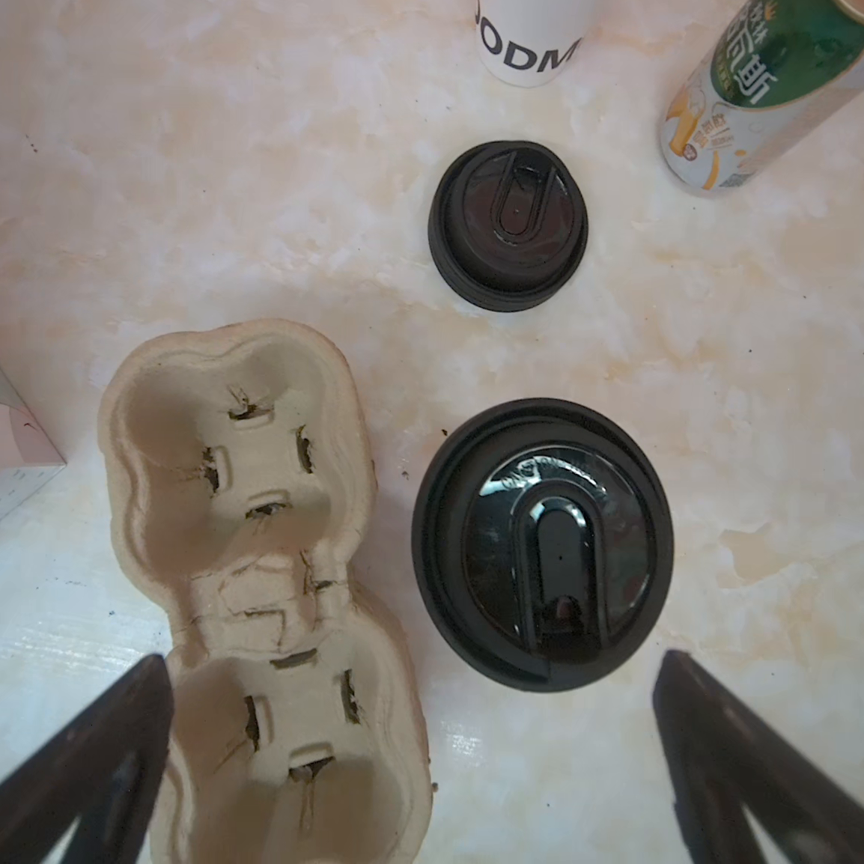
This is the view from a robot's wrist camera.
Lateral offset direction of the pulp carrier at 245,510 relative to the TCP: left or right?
left

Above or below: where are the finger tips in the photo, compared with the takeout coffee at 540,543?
below

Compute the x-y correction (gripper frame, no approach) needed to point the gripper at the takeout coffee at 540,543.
0.041 m right, 0.020 m down

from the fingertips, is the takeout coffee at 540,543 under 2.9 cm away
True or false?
false

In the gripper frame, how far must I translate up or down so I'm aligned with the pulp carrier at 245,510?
0.067 m down

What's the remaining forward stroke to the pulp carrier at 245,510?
0.130 m

